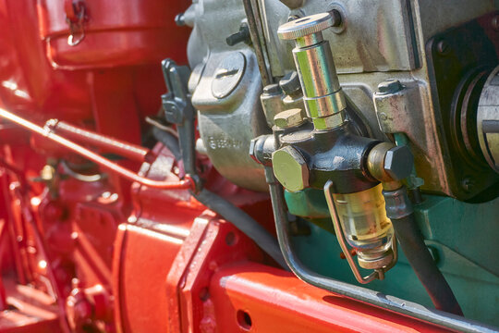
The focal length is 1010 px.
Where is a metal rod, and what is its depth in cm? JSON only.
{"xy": [101, 141], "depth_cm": 82.2}
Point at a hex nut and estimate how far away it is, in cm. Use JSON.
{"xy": [290, 168], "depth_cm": 56.7}
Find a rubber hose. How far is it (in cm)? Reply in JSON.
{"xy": [425, 265], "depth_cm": 56.4}
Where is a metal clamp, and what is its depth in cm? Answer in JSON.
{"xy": [344, 242], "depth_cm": 56.8}
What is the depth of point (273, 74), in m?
0.632
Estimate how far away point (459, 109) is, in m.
0.548
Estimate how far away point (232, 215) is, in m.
0.717
